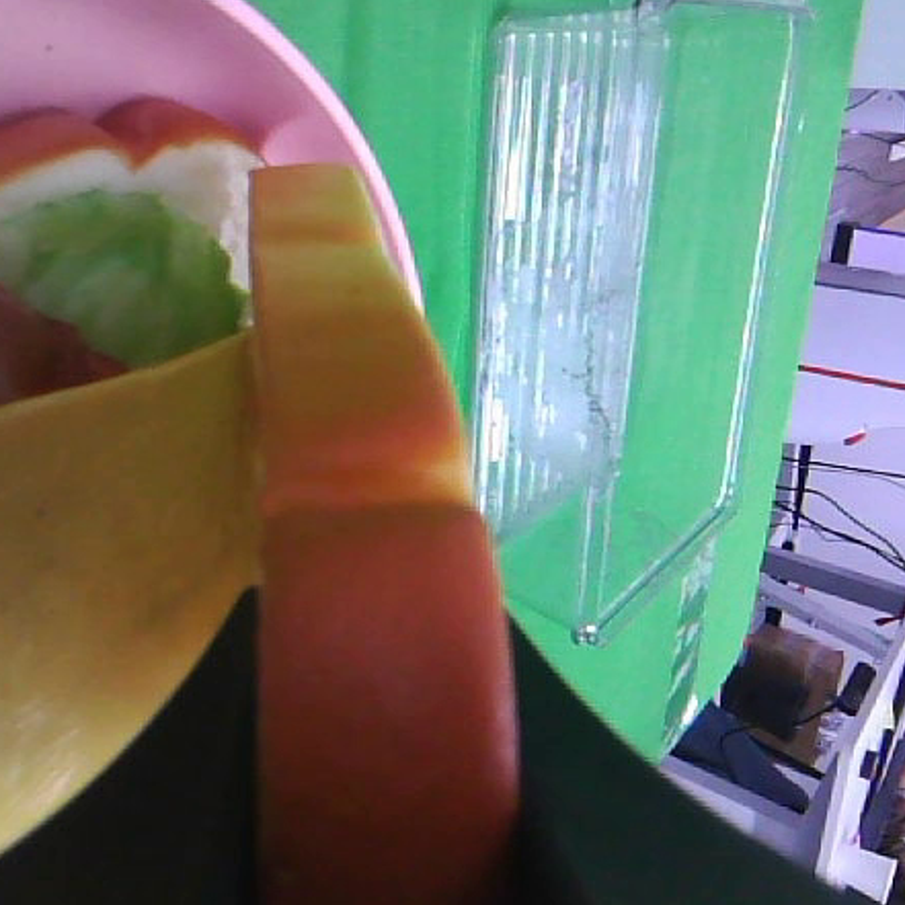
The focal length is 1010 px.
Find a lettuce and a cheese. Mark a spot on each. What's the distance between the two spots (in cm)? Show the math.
Lettuce: at (111, 263), depth ≈ 15.9 cm
Cheese: at (33, 561), depth ≈ 14.6 cm
Offset across the image ≈ 4.5 cm
Depth offset = 15.9 − 14.6 = 1.3 cm
Straight-line distance = √(offset across the image² + depth offset²) = √(4.5² + 1.3²) = 4.7 cm
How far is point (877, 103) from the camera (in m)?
2.84
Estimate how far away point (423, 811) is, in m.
0.07
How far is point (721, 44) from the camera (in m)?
0.37
